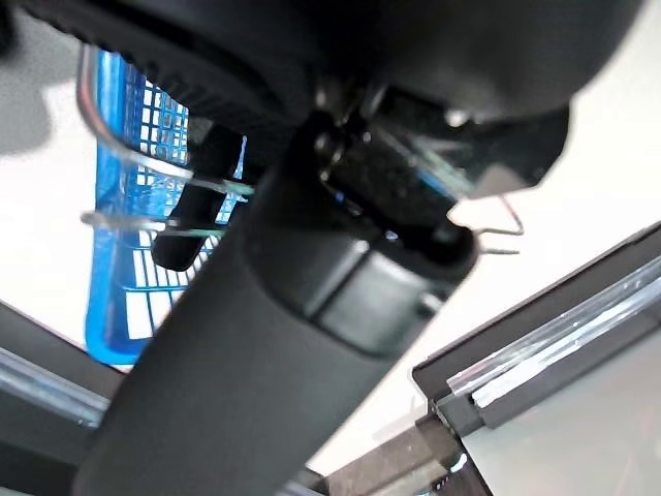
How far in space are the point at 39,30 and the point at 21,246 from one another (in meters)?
0.327

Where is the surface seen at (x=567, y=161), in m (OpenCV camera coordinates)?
(0.559, -0.243, 0.735)

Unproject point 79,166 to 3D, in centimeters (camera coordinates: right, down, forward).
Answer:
(-38.6, -14.9, 47.5)

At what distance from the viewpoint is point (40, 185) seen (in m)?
0.473

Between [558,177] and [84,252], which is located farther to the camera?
[558,177]

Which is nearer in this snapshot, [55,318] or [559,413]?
[55,318]

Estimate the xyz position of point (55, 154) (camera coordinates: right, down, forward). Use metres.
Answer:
(-0.409, -0.163, 0.458)

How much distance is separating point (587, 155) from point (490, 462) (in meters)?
0.946

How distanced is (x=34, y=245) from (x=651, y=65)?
1.262 m

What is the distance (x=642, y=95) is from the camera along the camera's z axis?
0.690 metres

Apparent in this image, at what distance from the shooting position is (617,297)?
0.859m

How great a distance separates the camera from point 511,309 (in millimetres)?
995

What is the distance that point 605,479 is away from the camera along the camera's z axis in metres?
0.853

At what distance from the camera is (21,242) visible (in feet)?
1.657

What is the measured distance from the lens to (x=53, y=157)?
0.459 metres

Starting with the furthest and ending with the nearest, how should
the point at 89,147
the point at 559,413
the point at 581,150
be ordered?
the point at 559,413, the point at 581,150, the point at 89,147

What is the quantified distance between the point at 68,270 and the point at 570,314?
1200 mm

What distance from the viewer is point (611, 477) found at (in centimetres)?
84.9

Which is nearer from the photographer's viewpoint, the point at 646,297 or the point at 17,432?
the point at 17,432

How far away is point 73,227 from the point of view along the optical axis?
51.8cm

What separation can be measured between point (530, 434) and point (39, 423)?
4.184ft

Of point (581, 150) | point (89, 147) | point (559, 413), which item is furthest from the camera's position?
point (559, 413)

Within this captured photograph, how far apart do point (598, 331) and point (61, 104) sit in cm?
126.8
